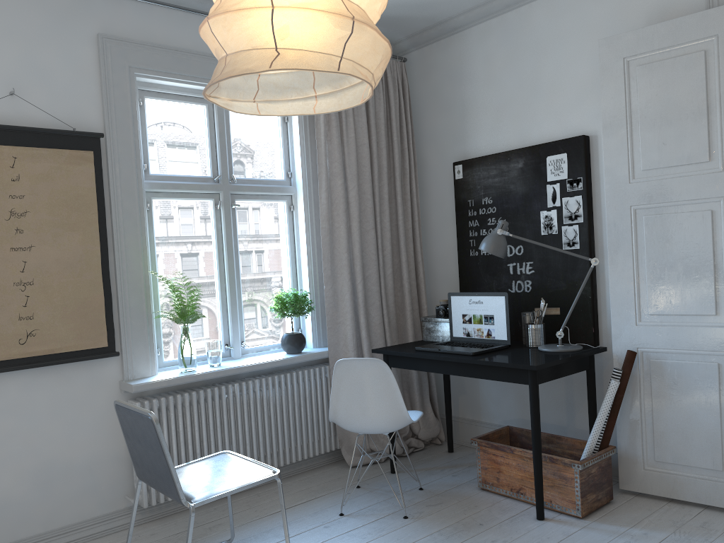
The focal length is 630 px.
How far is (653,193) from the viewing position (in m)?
3.08

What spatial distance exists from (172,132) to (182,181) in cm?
28

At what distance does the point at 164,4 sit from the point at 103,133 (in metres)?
0.73

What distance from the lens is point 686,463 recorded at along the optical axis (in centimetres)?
306

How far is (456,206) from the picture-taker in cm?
415

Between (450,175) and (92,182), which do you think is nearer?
(92,182)

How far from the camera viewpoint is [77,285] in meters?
3.09

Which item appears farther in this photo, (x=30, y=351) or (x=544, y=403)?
(x=544, y=403)

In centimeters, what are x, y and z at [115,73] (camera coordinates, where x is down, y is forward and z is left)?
(-109, 324, 127)

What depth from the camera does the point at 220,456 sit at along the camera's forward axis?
2810mm

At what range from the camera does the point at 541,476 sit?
3.00 meters

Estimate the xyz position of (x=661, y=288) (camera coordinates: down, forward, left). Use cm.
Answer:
(3, 308, -147)

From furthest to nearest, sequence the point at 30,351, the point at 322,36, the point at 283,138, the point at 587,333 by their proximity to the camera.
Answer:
the point at 283,138 → the point at 587,333 → the point at 30,351 → the point at 322,36

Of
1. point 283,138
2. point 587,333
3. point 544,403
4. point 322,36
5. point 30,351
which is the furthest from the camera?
point 283,138

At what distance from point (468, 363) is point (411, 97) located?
2138 mm

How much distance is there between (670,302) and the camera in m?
3.06

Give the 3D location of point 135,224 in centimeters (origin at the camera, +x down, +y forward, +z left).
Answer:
(-31, 330, 119)

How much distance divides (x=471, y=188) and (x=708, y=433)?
6.35 ft

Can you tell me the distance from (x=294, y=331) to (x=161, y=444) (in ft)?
6.15

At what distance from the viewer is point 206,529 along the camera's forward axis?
3138mm

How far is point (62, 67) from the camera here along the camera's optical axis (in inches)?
122

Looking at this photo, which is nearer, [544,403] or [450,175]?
[544,403]

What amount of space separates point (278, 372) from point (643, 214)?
2.22 m
